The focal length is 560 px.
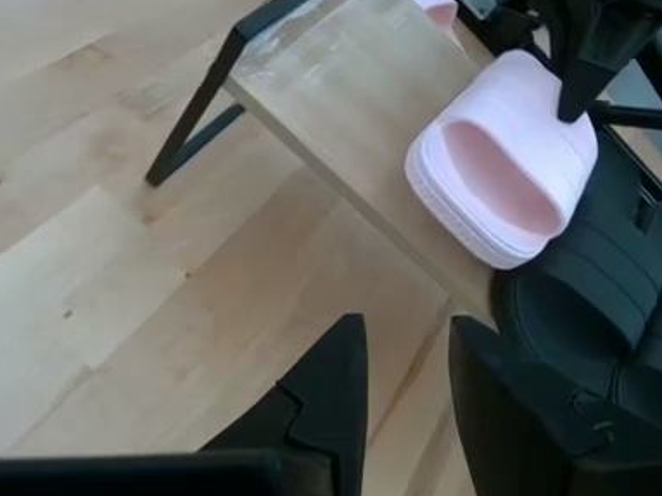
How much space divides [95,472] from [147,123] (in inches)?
17.79

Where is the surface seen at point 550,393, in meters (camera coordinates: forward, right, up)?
(0.073, 0.029, -0.019)

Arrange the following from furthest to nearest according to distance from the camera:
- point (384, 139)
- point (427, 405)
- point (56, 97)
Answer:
point (427, 405)
point (56, 97)
point (384, 139)

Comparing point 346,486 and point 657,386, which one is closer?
point 346,486

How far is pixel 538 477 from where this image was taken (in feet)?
0.220

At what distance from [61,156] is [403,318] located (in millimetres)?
307

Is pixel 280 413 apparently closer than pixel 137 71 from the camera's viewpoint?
Yes

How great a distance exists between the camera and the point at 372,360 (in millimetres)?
472

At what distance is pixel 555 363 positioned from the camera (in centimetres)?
31.9

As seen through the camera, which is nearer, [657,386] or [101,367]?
[657,386]

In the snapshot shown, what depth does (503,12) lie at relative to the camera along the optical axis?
0.392m

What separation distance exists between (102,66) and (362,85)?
0.227m

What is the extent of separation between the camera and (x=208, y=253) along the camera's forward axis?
0.436 m

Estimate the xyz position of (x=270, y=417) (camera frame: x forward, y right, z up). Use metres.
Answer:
(0.068, -0.007, -0.020)

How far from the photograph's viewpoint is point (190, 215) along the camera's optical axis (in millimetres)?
442

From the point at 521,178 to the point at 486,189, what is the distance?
19 mm

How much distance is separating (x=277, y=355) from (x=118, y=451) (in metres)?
0.128

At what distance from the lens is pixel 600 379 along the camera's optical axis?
322mm

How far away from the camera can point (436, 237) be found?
0.322 m

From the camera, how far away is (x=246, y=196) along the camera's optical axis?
474 mm

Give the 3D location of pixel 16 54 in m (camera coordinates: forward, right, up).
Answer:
(0.420, -0.233, 0.144)

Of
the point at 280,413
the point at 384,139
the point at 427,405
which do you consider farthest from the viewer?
the point at 427,405

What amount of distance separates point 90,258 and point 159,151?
10.3cm
